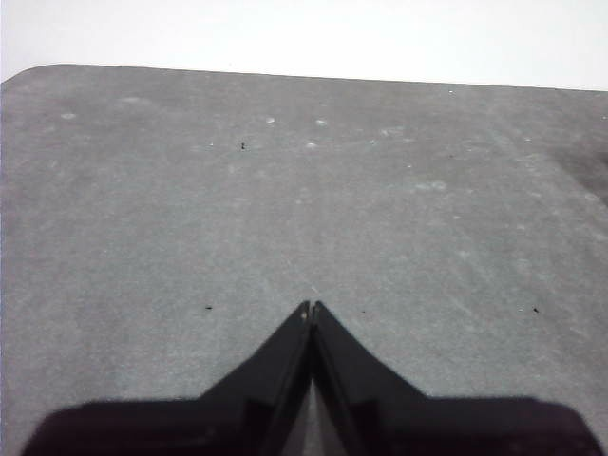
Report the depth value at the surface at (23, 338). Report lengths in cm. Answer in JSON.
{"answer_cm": 24.2}
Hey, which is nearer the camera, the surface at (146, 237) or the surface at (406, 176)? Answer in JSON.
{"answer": "surface at (146, 237)"}
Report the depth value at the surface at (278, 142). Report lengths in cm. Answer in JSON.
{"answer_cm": 48.8}
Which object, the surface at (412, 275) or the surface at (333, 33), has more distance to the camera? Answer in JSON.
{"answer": "surface at (333, 33)"}
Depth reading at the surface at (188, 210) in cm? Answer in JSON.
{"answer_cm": 36.1}
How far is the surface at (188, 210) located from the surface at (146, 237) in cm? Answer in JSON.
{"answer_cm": 4.7}
